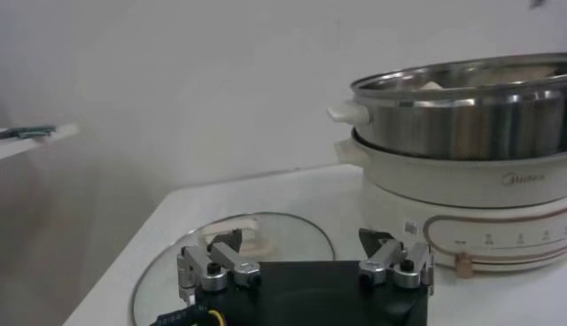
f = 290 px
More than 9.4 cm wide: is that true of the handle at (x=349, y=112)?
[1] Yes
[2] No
[2]
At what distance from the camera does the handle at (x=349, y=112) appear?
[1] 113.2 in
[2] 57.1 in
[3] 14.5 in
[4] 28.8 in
[3]
